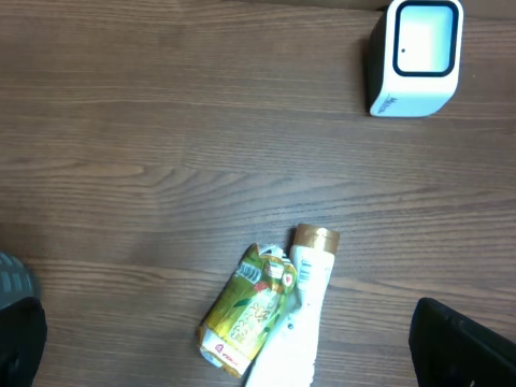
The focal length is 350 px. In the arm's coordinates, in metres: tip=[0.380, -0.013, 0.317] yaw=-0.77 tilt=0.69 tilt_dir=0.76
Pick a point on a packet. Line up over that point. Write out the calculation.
Packet: at (238, 324)
Spot straight below the gripper: (212, 287)
Error right in the picture ≈ 0.027 m
Error up in the picture ≈ -0.035 m
Picture right, in the arm's axes = (cos(yaw), sin(yaw)) = (cos(-0.77), sin(-0.77)) = (0.718, -0.696)
Picture up, in the arm's axes = (-sin(yaw), cos(yaw)) = (0.696, 0.718)
Move = error right * picture right + error up * picture up = 0.027 * (0.718, -0.696) + (-0.035) * (0.696, 0.718) = (-0.005, -0.044) m
New position = tip + move = (0.380, -0.013) + (-0.005, -0.044) = (0.375, -0.057) m
Length of the move = sqrt((-0.005)^2 + (-0.044)^2) = 0.044 m
Lined up to begin with (within 0.02 m)? 0.044 >= 0.02, so no
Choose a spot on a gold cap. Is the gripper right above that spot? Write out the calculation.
Gold cap: at (314, 237)
Spot straight below the gripper: (212, 287)
Error right in the picture ≈ 0.110 m
Error up in the picture ≈ 0.055 m
Picture right, in the arm's axes = (cos(yaw), sin(yaw)) = (cos(-0.77), sin(-0.77)) = (0.718, -0.696)
Picture up, in the arm's axes = (-sin(yaw), cos(yaw)) = (0.696, 0.718)
Move = error right * picture right + error up * picture up = 0.110 * (0.718, -0.696) + 0.055 * (0.696, 0.718) = (0.117, -0.037) m
New position = tip + move = (0.380, -0.013) + (0.117, -0.037) = (0.497, -0.050) m
Length of the move = sqrt(0.117^2 + (-0.037)^2) = 0.123 m
Lined up (within 0.02 m)? 0.123 >= 0.02, so no
